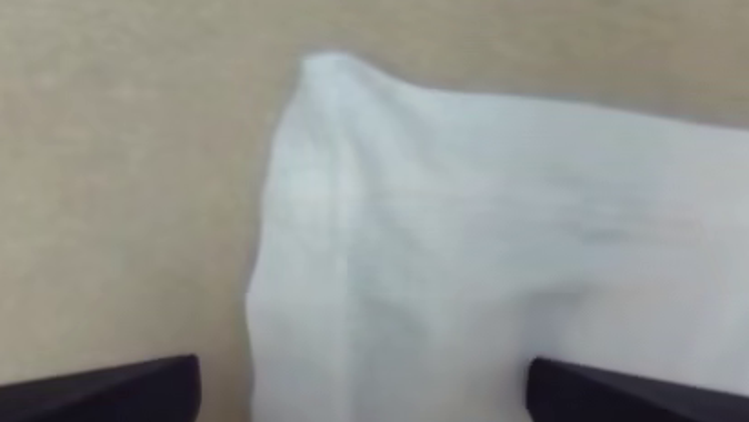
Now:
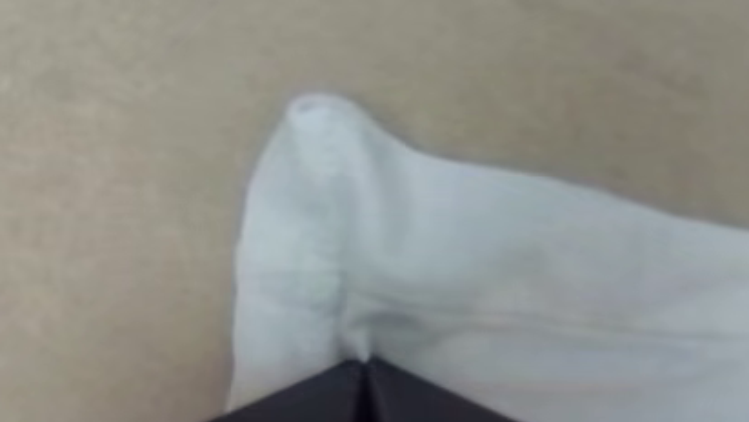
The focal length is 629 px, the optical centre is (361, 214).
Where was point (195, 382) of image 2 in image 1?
[241, 316]
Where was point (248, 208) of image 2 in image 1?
[280, 157]
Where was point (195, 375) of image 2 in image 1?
[241, 310]
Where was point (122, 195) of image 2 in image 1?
[166, 160]
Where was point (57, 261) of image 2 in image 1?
[111, 226]
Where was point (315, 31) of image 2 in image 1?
[321, 2]
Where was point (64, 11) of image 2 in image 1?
[94, 11]
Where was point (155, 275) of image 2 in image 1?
[203, 226]
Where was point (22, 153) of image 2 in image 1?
[70, 137]
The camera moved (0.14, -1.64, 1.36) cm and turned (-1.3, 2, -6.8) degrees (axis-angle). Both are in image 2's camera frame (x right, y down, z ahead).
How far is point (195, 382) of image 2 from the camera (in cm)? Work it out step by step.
Match in image 1: (241, 316)
Lens distortion: too large to triangulate
Depth by eye ≈ 11.4 cm
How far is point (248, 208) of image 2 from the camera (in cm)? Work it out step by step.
Match in image 1: (280, 157)
Lens distortion: small
With the camera's turn undone = (280, 157) rotated by (1.3, -2, 6.8) degrees = (266, 132)
Disparity in y = 132 - 208 = -76 px
Pixels from centre = 132 - 214 = -82 px
Depth = (focal length * move down - pixels from centre * move ahead) / disparity = (629 * (-1.64) - (-82) * 1.36) / (-76) = (-1031.56 - (-111.52)) / (-76) = -920.04 / (-76) = 12.1 cm
